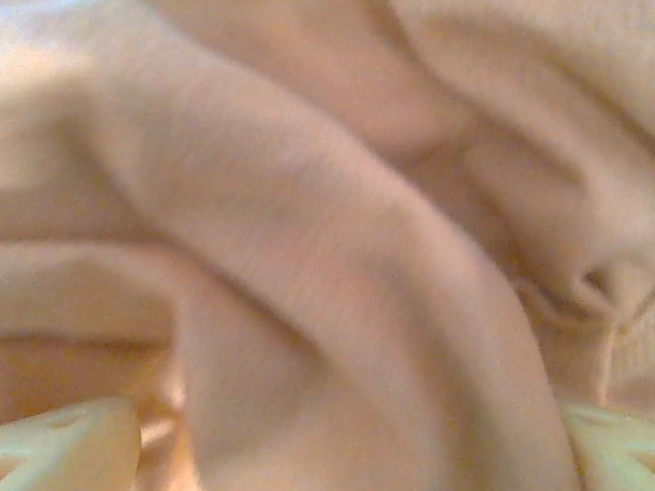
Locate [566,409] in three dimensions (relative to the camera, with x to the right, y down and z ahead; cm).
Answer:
(4.1, 2.8, 8.4)

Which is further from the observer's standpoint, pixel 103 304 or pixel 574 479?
pixel 103 304

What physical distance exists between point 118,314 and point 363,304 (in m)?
0.049

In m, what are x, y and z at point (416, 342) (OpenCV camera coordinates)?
(0.015, 0.016, 0.081)

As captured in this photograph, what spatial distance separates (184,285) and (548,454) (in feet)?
0.219

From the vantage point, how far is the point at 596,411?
0.266 ft

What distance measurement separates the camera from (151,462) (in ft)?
0.340

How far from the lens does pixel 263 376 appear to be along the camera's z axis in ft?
0.285

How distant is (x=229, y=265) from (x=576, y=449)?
0.207 feet

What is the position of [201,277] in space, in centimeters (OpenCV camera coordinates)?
(-2.4, 0.6, 9.2)

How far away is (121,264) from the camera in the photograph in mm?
93

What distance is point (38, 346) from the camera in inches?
4.07

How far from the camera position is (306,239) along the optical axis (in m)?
0.084

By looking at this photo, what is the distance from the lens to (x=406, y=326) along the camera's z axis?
81 mm

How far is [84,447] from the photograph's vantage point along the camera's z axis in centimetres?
7.6

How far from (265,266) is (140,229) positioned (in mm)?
30

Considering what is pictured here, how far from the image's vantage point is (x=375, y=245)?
8.2 cm

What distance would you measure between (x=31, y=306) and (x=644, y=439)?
0.110 metres

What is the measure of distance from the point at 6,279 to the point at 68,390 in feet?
0.086

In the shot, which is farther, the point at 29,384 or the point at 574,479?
the point at 29,384
